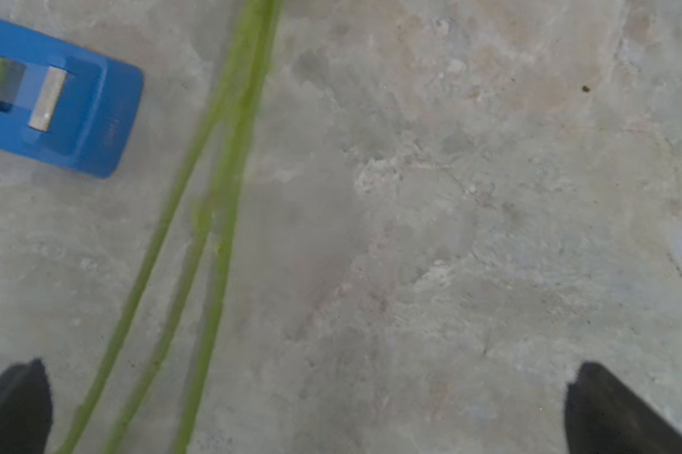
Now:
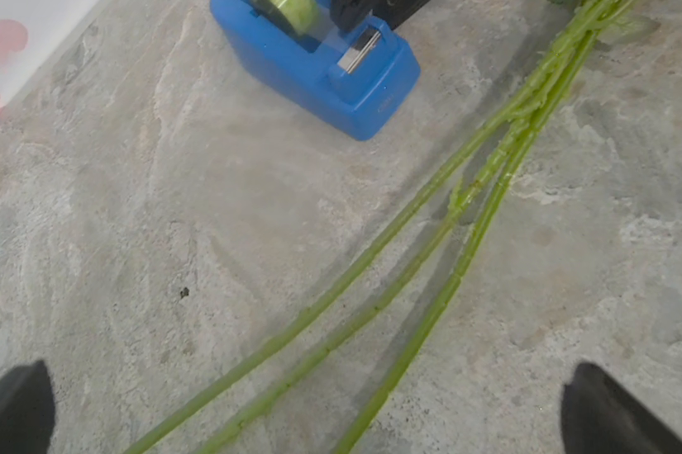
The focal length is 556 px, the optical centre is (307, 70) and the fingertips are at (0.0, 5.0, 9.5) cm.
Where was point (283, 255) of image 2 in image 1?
[62, 336]
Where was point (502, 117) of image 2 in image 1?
[217, 110]
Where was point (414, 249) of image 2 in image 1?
[182, 277]
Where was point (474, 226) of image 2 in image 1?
[222, 234]
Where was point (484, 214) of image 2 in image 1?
[227, 218]
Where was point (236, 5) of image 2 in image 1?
out of view
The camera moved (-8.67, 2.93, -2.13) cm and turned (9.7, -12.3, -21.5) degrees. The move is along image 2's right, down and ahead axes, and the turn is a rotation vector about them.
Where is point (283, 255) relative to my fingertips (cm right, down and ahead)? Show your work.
Same point in image 1: (62, 336)
Lens distortion: small
Corrected for the turn = (62, 336) rotated by (-9.7, 12.3, 21.5) degrees = (83, 340)
Shift in x = 83 - 283 = -200 px
Pixels from centre = 83 - 307 = -224 px
Depth = (focal length * move right - pixels from centre * move ahead) / shift = (556 * (-8.67) - (-224) * (-2.13)) / (-200) = (-4820.52 - 477.12) / (-200) = -5297.64 / (-200) = 26.5 cm
Right of the camera ~ -1.1 cm
Down from the camera ~ 8.2 cm
From the fingertips = (right, down, depth) - fingertips = (-1.1, 8.2, 26.5) - (0.0, 5.0, 9.5) = (-1.1, 3.2, 17.0) cm
Between the fingers? no
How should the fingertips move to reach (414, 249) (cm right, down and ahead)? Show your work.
Same point in image 1: (182, 277)
Lens distortion: small
Corrected for the turn = (182, 277) rotated by (-9.7, 12.3, 21.5) degrees = (210, 337)
Shift in x = 210 - 414 = -204 px
Pixels from centre = 210 - 307 = -97 px
Depth = (focal length * move right - pixels from centre * move ahead) / shift = (556 * (-8.67) - (-97) * (-2.13)) / (-204) = (-4820.52 - 206.61) / (-204) = -5027.13 / (-204) = 24.6 cm
Right of the camera ~ 4.8 cm
Down from the camera ~ 7.4 cm
From the fingertips = (right, down, depth) - fingertips = (4.8, 7.4, 24.6) - (0.0, 5.0, 9.5) = (4.8, 2.4, 15.1) cm
Between the fingers? no
